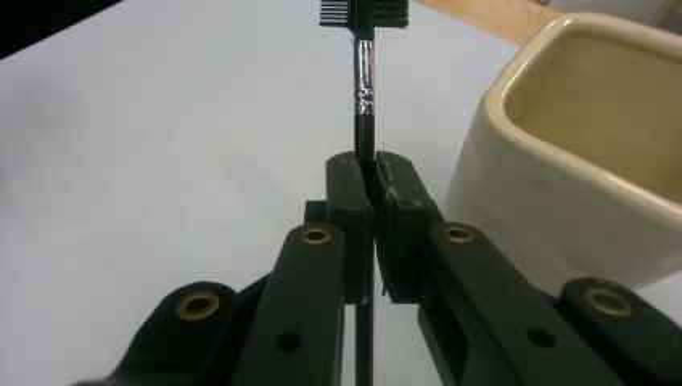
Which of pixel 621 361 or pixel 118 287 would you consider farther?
pixel 118 287

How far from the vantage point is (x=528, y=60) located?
127 millimetres

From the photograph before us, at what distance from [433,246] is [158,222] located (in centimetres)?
21.0

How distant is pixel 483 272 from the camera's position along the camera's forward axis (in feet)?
0.21

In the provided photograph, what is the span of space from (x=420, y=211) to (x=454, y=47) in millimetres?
265

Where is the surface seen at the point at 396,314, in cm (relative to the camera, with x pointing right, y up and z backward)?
(3.0, -6.5, -18.7)

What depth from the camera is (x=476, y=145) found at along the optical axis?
0.13 meters

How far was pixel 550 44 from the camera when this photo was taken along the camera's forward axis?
0.14 metres

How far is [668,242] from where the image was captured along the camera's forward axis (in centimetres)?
9.7

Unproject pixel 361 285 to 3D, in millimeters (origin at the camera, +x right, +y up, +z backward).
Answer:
(5, -22, -84)

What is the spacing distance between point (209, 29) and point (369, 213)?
328 mm

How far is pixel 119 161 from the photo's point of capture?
10.24 inches

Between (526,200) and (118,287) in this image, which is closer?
(526,200)

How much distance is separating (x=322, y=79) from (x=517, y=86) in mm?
188

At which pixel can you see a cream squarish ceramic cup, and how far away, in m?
[579, 161], 0.101 m

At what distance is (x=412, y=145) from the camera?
246mm

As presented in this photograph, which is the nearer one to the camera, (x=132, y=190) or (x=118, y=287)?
(x=118, y=287)

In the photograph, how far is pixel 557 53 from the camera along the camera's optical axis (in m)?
0.15

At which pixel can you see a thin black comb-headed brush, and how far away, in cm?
[364, 79], 10.1 cm
